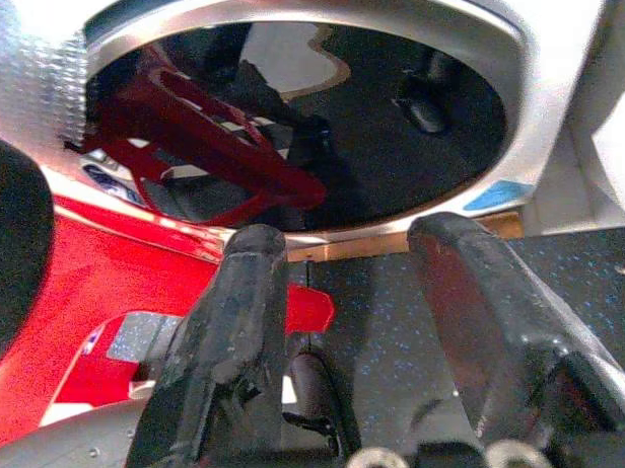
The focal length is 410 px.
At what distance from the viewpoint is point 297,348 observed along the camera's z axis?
2.225 ft

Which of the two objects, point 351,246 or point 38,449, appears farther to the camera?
point 351,246

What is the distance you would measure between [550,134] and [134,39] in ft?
1.126

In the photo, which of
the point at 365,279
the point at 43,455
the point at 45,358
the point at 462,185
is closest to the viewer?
the point at 43,455

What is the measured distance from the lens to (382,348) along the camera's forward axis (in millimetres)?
621

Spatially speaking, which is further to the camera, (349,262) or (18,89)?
(349,262)

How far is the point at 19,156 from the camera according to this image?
301 mm

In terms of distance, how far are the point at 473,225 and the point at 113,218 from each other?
579 mm

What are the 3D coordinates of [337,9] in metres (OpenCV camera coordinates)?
(0.014, -0.129, 0.230)

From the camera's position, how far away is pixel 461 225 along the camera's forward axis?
0.266ft

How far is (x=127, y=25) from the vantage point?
25.1 centimetres

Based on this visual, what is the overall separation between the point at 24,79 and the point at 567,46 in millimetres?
367

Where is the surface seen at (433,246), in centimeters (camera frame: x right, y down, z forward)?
(2.6, 0.3, 8.6)

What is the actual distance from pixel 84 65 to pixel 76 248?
0.144 metres

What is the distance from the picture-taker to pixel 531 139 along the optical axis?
367mm

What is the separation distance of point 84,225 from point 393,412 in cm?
48.6

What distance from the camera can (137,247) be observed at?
0.379 m

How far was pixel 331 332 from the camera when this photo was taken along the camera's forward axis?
66.0 centimetres

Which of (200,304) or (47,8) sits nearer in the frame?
(200,304)

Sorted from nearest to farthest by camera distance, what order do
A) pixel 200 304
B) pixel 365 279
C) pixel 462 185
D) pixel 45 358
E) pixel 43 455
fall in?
pixel 200 304 → pixel 43 455 → pixel 45 358 → pixel 462 185 → pixel 365 279

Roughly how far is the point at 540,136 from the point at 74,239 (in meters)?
0.412

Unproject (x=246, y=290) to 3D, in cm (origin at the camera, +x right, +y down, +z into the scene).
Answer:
(-1.1, 0.9, 6.7)

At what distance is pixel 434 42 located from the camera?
0.252 meters
